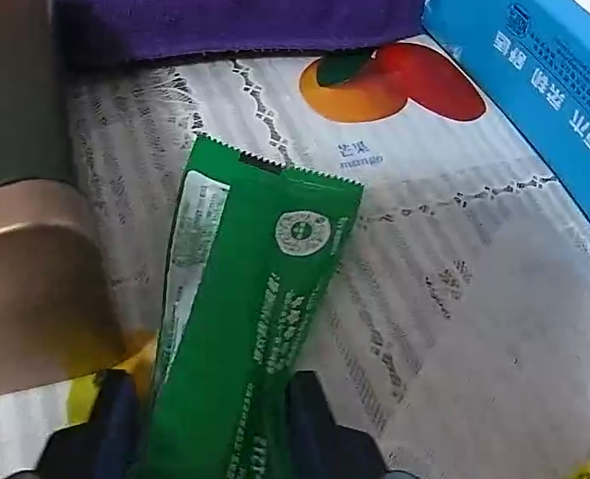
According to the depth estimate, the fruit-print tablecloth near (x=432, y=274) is 0.157m from the camera.
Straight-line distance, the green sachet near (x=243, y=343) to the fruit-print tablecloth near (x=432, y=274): 0.068m.
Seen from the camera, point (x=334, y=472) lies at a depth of 0.084m.
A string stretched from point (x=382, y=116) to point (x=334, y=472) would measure 0.144m.
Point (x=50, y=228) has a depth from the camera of 0.078m.
